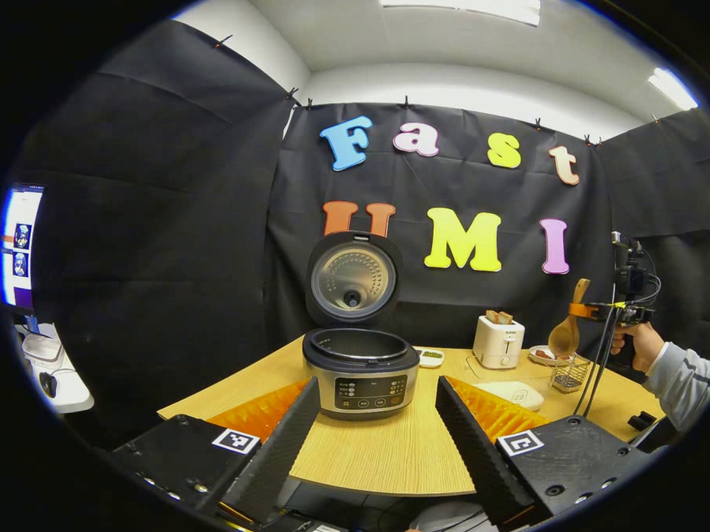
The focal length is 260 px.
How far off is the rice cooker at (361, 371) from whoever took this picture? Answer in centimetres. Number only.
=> 38.3
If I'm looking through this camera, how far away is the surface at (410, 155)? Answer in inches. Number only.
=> 40.5
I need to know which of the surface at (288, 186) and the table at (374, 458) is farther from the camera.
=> surface at (288, 186)
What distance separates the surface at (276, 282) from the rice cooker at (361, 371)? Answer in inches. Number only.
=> 32.2
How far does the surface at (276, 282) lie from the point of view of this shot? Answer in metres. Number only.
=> 1.106
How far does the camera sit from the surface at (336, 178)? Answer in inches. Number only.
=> 42.4
